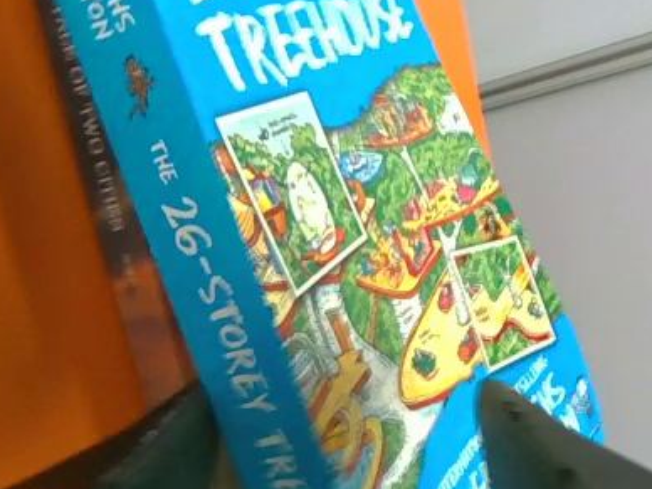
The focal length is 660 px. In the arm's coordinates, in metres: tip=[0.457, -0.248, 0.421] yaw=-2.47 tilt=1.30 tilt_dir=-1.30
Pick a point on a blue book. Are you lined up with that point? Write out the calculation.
Blue book: at (352, 274)
Spot straight below the gripper: (355, 391)
Error right in the image ≈ -0.005 m
Error up in the image ≈ 0.026 m
Image right, in the arm's axes = (cos(yaw), sin(yaw)) = (cos(-2.47), sin(-2.47)) = (-0.783, -0.622)
Image up, in the arm's axes = (-sin(yaw), cos(yaw)) = (0.622, -0.783)
Move = error right · image right + error up · image up = -0.005 · (-0.783, -0.622) + 0.026 · (0.622, -0.783) = (0.020, -0.017) m
Goal = tip + move = (0.457, -0.248) + (0.020, -0.017) = (0.477, -0.265) m
Length of the move = √(0.020² + (-0.017)²) = 0.026 m
Lined up (within 0.02 m)? 0.026 ≥ 0.02, so no
